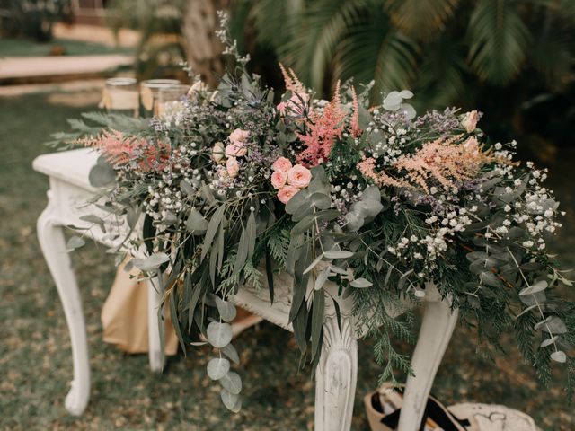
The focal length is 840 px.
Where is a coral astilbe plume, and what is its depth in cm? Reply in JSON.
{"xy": [433, 164], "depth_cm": 143.8}
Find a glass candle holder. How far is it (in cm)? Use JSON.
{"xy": [154, 93], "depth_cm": 188.8}
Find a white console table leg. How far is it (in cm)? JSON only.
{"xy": [69, 307], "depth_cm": 203.8}
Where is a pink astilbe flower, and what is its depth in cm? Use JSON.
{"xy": [322, 131], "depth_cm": 147.7}
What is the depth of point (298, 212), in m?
1.408
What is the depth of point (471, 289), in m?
1.464
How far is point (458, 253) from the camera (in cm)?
150.2
